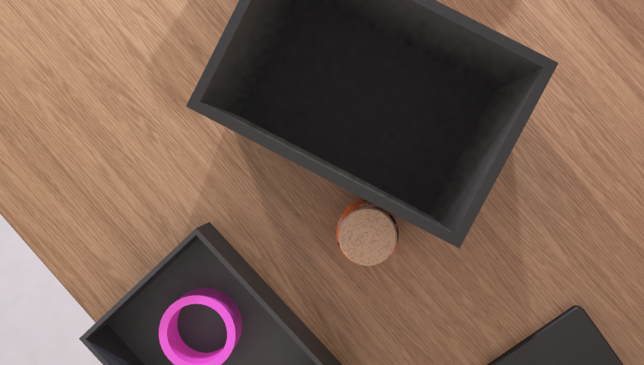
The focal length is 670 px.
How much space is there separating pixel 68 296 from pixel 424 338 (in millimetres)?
1143

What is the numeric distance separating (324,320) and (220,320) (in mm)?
137

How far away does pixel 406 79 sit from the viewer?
0.855 metres

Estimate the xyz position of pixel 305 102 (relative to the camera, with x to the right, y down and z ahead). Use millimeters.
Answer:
(-21, -104, 863)

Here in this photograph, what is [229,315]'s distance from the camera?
83.0cm

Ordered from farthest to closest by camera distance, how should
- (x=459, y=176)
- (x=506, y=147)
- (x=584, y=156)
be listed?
(x=584, y=156) > (x=459, y=176) > (x=506, y=147)

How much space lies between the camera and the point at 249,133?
65.0 cm

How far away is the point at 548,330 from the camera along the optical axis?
2.787ft

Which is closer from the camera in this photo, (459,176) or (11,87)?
(459,176)

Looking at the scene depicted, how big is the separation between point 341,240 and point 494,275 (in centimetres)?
23.0

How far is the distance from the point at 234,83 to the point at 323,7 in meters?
0.184

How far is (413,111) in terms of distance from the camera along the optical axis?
856 millimetres

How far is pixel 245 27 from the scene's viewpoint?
0.678 m

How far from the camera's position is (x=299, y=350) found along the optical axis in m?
0.875

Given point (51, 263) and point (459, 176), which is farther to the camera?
point (51, 263)

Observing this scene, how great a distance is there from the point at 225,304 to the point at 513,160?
411mm

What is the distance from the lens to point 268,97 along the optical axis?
86.5 centimetres

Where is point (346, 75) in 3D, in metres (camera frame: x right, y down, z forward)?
(0.032, -0.138, 0.859)

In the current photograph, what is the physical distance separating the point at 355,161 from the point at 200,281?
0.844 ft

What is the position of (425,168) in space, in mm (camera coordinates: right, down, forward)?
(134, -18, 858)

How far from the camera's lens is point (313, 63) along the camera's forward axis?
0.860 m

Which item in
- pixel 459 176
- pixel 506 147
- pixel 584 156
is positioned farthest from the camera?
pixel 584 156

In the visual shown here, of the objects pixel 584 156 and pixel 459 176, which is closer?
pixel 459 176
